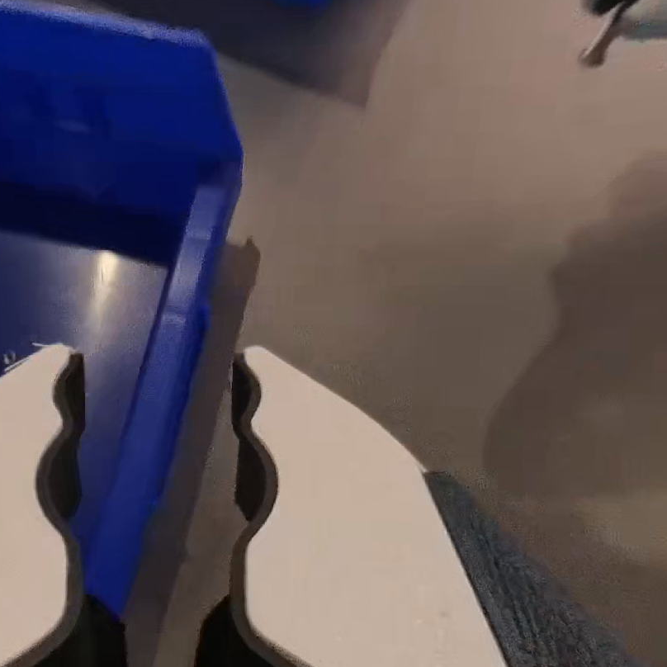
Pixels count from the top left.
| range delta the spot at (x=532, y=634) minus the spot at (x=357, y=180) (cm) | -25.1 |
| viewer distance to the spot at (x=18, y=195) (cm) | 29.5 |
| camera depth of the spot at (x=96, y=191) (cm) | 29.4 |
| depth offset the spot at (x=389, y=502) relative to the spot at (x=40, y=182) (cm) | -20.2 |
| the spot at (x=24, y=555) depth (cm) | 7.1 |
